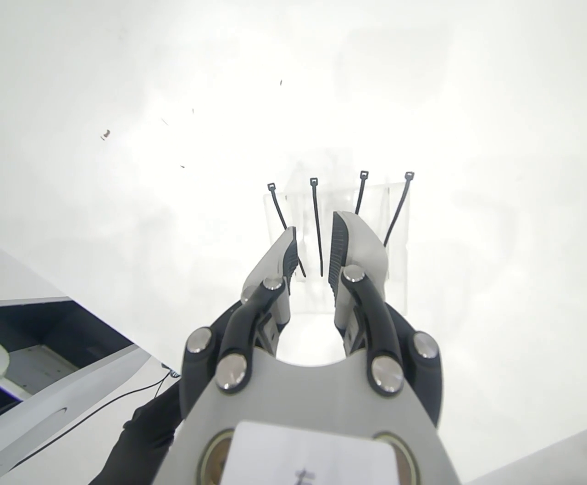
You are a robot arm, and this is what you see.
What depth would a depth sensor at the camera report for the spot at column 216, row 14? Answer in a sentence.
The distance from the camera to the spot at column 216, row 14 is 0.151 metres.
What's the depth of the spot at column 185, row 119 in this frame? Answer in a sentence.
In this image, the depth of the spot at column 185, row 119 is roughly 0.173 metres.
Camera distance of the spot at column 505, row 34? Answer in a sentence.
From the viewpoint of this photo, the spot at column 505, row 34 is 0.132 metres away.
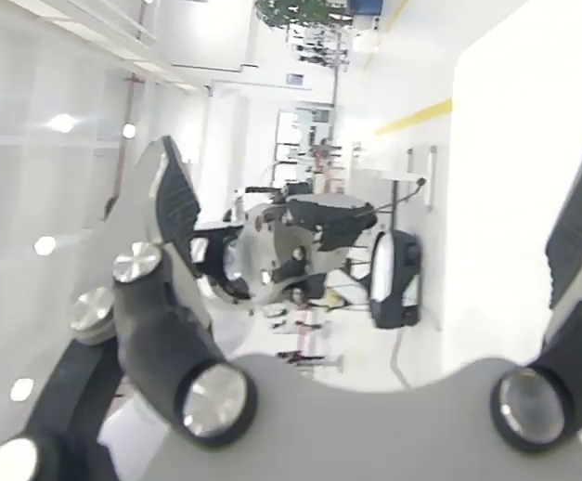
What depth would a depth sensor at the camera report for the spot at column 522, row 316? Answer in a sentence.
The distance from the camera to the spot at column 522, row 316 is 0.477 metres.
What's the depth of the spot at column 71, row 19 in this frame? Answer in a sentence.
In this image, the depth of the spot at column 71, row 19 is roughly 5.530 metres.
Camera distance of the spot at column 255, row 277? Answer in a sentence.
From the viewpoint of this photo, the spot at column 255, row 277 is 0.331 metres away.
